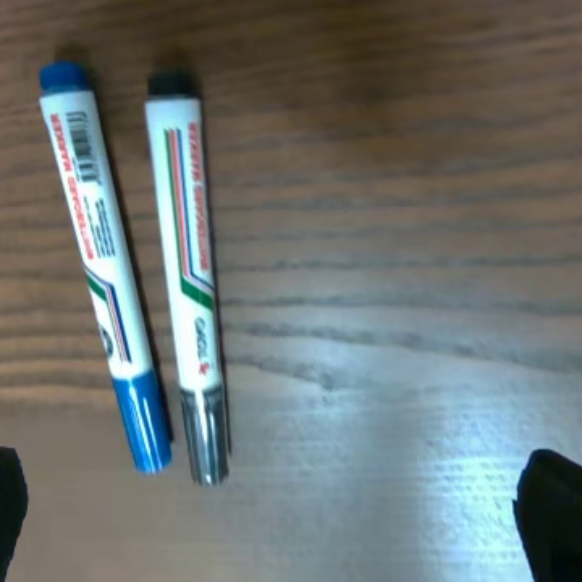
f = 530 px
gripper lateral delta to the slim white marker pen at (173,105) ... Left: 25 mm
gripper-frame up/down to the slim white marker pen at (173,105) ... Up: 54 mm
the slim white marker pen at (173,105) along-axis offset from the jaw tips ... 85 mm
